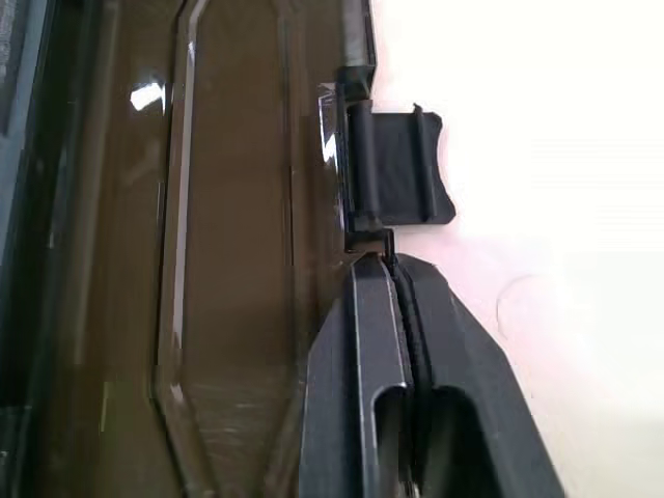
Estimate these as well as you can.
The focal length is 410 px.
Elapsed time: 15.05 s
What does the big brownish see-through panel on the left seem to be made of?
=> It seems to be made of shiny, tinted plastic.
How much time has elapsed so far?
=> The elapsed time is 15.05 s.
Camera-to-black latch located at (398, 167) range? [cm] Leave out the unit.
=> 10.7
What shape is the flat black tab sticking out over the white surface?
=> It is roughly rectangular, with a curved-in outer edge.
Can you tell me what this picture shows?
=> A dark gripper's fingers are at the edge of a glossy brown, see-through plastic panel with a black latch-like tab, over a white surface.
